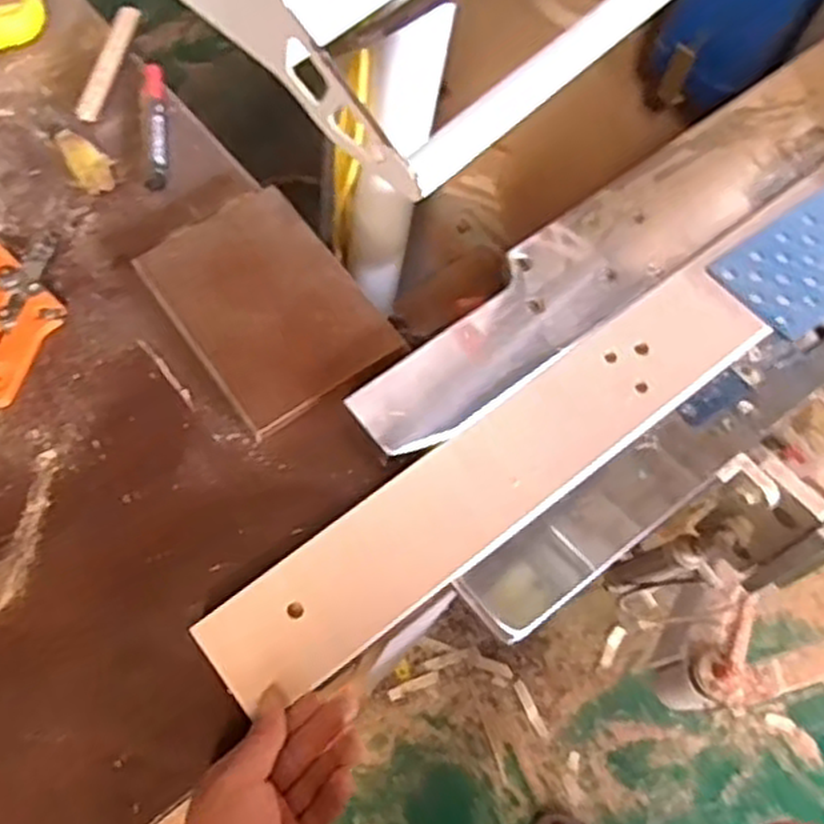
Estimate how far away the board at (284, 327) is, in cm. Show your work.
Opposite edges: (205, 217), (331, 391)
Physical size across the line of sight: about 17.6 cm
Size in pixels = sqrt((331 - 205)^2 + (391 - 217)^2) = 215 px
Focal length: about 830 px
Depth = focal length * physical size / size in pixels = 830 * 17.6 / 215 = 67.9 cm
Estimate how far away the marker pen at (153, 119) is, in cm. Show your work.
Opposite edges: (153, 63), (159, 191)
Physical size across the line of sight: about 11.8 cm
Size in pixels = sqrt((159 - 153)^2 + (191 - 63)^2) = 128 px
Depth = focal length * physical size / size in pixels = 830 * 11.8 / 128 = 76.5 cm
